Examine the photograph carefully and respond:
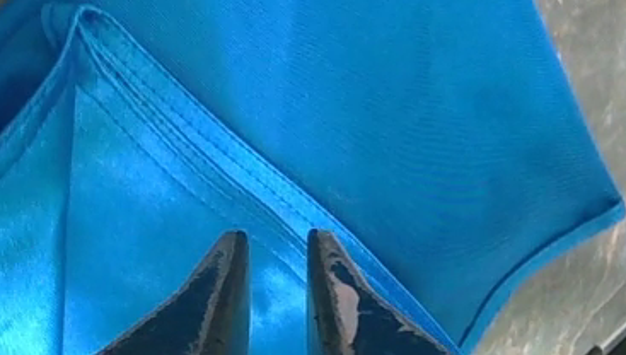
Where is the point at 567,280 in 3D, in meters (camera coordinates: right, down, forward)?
(0.125, 0.051, 0.369)

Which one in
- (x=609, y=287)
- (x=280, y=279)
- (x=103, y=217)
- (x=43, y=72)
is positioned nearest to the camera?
(x=43, y=72)

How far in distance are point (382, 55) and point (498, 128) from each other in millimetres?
71

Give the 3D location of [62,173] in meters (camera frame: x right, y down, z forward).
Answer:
(-0.057, -0.001, 0.166)

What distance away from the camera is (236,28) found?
18.5 centimetres

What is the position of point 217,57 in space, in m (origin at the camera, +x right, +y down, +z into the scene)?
(-0.024, -0.030, 0.185)

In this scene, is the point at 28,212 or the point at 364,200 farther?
the point at 364,200

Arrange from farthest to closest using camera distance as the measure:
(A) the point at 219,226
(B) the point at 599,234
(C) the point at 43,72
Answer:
(B) the point at 599,234 > (A) the point at 219,226 > (C) the point at 43,72

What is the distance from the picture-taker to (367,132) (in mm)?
232

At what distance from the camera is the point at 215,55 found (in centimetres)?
18.5

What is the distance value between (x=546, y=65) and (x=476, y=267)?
84mm

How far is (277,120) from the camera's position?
0.206 m

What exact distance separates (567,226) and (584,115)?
0.160 ft

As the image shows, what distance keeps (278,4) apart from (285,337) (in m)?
0.102

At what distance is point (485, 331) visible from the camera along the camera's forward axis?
0.323m

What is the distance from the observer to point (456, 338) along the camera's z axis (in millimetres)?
311

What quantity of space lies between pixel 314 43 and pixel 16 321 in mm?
106

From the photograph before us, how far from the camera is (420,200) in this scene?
262mm

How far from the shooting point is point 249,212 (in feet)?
0.673

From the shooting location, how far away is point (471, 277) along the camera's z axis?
0.301 m

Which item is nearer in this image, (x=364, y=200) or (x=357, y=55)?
(x=357, y=55)

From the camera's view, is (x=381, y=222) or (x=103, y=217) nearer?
(x=103, y=217)

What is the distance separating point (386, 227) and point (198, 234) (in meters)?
0.080
